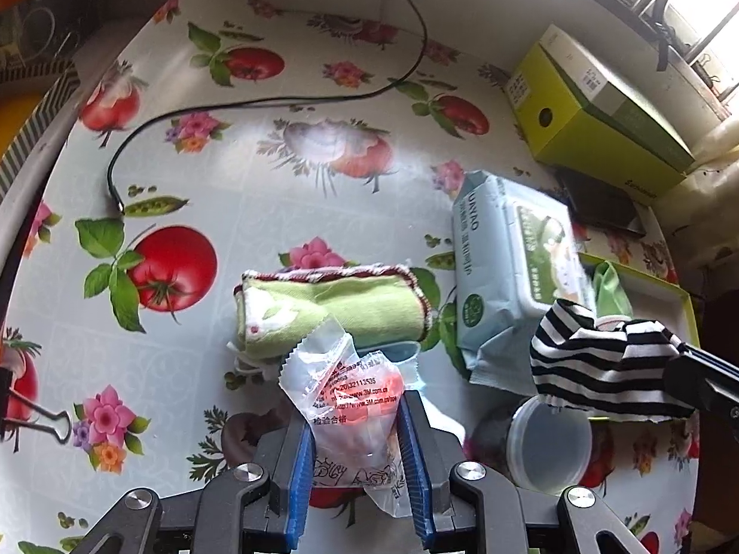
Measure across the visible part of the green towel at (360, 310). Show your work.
Physical size ≈ 11.7 cm
Edge pixels: (237, 316), (430, 307)
Size in pixels = √((430 − 237)² + (316 − 307)²) = 193 px
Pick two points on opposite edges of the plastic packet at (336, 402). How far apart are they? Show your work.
Physical size ≈ 3.3 cm
Edge pixels: (290, 400), (397, 406)
Size in pixels = √((397 − 290)² + (406 − 400)²) = 107 px
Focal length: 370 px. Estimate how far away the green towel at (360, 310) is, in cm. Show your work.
Depth = focal length × physical size ÷ size in pixels = 370 × 11.7 ÷ 193 = 22.4 cm
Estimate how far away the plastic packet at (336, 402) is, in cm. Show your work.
Depth = focal length × physical size ÷ size in pixels = 370 × 3.3 ÷ 107 = 11.4 cm
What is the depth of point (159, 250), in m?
0.238
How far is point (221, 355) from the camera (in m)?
0.228
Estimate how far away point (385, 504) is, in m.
0.141
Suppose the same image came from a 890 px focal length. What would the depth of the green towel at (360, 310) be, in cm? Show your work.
Depth = focal length × physical size ÷ size in pixels = 890 × 11.7 ÷ 193 = 54.0 cm
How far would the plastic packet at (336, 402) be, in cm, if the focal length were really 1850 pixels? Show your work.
Depth = focal length × physical size ÷ size in pixels = 1850 × 3.3 ÷ 107 = 57.1 cm
